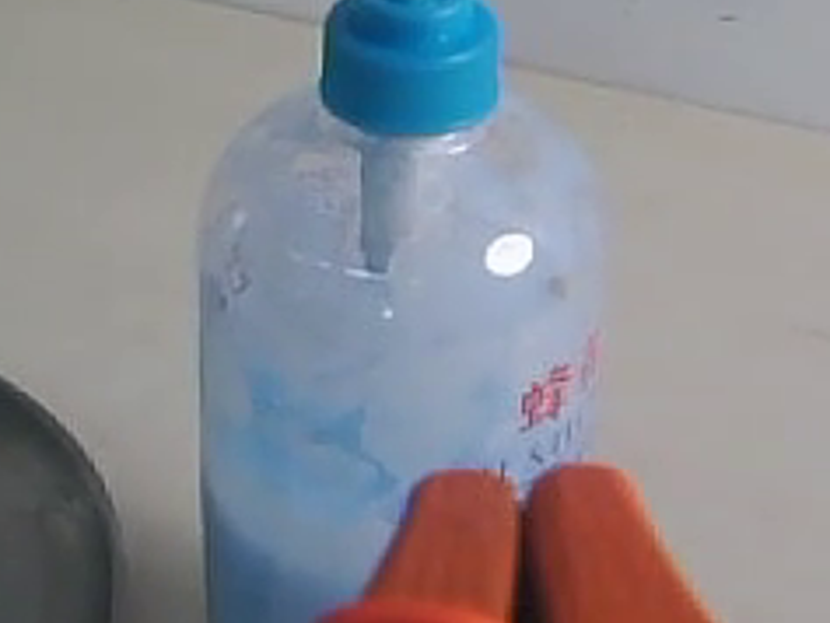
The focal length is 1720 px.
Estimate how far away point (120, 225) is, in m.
0.639
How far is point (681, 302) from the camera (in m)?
0.618
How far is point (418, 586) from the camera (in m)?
0.098
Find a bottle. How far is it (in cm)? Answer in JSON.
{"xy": [400, 222], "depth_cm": 33.5}
